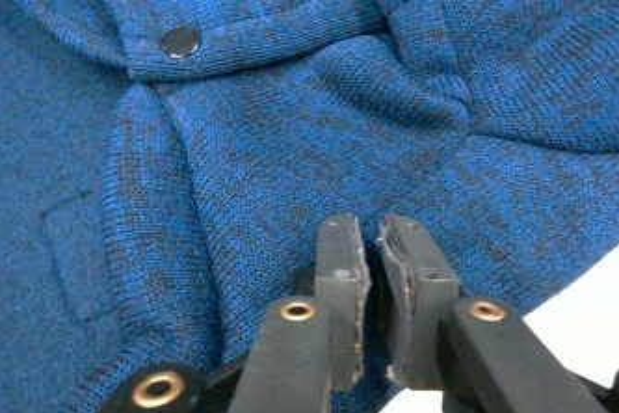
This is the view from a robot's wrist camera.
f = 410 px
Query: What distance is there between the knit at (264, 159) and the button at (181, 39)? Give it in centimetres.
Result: 6.3 cm.
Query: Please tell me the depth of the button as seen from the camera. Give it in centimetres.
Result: 16.1 cm.
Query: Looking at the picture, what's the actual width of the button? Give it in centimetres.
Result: 1.7 cm.
